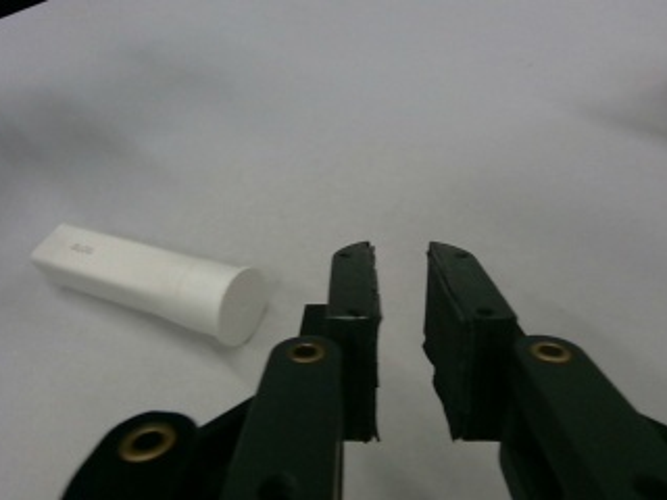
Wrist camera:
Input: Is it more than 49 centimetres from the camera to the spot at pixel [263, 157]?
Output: no
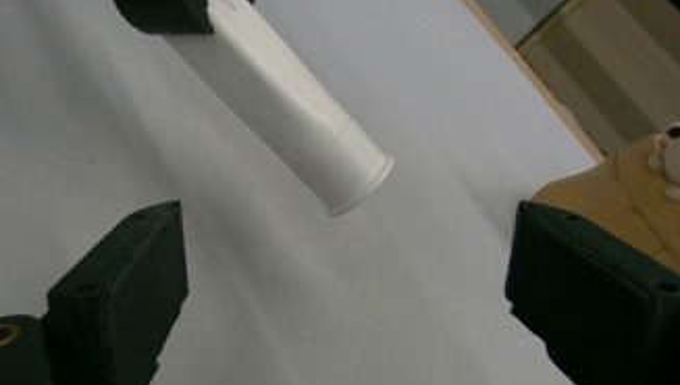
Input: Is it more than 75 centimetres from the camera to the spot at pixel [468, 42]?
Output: no
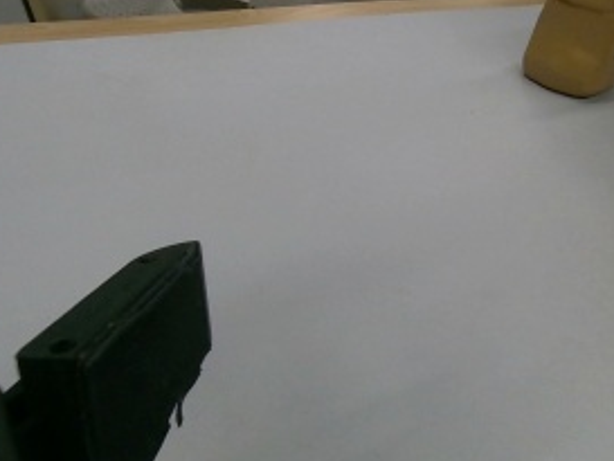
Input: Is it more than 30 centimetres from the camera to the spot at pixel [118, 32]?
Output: yes
